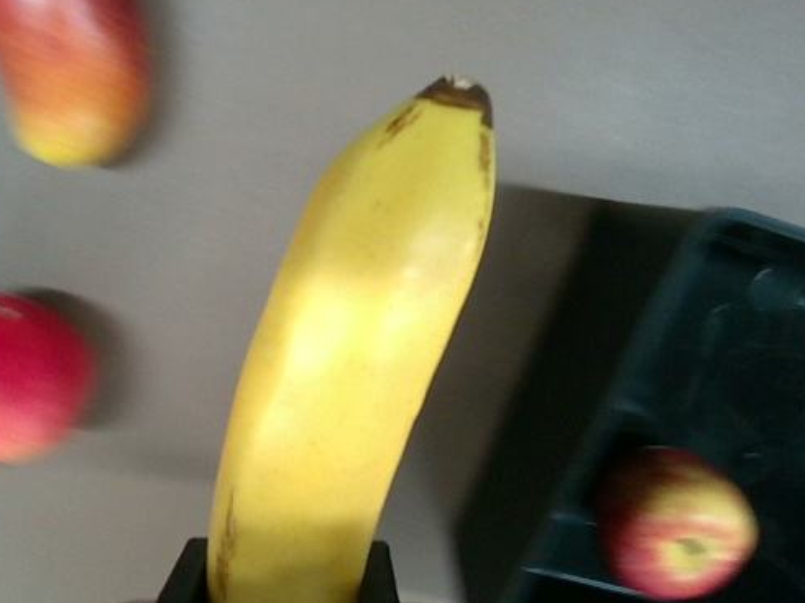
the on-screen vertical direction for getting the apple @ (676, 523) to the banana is up
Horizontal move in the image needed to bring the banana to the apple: right.
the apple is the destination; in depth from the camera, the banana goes farther
